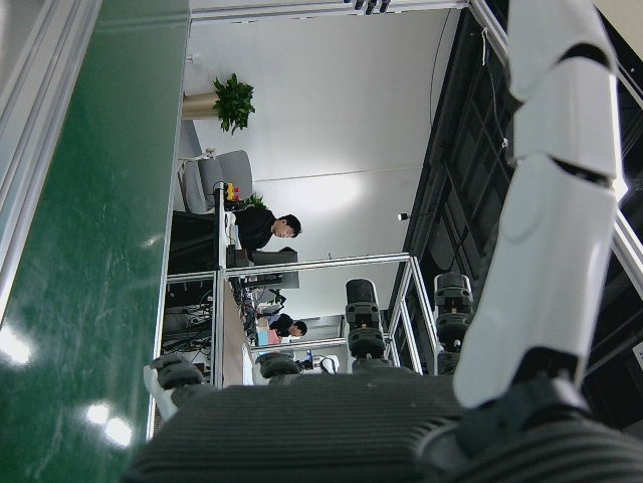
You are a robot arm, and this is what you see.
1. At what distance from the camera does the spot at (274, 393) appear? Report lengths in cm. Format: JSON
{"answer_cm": 10.8}
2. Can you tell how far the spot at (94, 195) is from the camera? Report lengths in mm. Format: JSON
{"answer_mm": 384}
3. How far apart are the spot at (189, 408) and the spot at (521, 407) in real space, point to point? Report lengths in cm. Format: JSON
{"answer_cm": 7.0}
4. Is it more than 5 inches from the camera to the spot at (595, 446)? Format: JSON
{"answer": false}
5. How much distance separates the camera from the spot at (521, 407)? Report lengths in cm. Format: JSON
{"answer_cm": 9.0}
